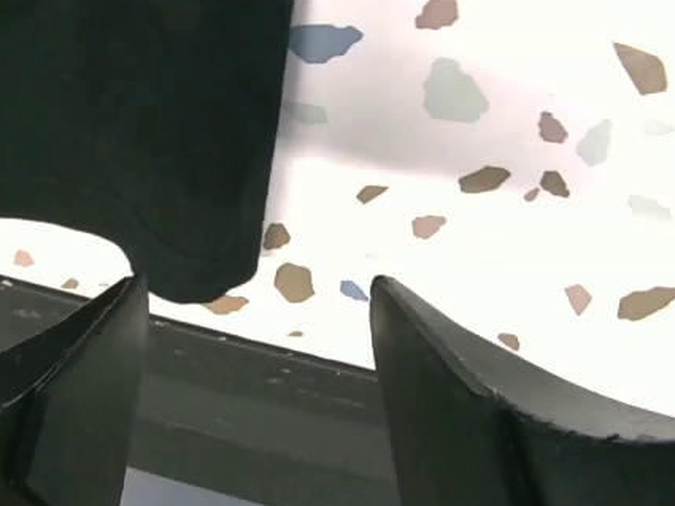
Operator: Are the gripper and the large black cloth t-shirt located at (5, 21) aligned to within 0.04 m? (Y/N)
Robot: N
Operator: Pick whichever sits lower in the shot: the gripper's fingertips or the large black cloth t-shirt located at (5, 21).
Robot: the gripper's fingertips
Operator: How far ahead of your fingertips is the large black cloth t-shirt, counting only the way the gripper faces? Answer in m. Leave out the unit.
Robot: 0.074
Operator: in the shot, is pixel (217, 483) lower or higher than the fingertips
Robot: lower
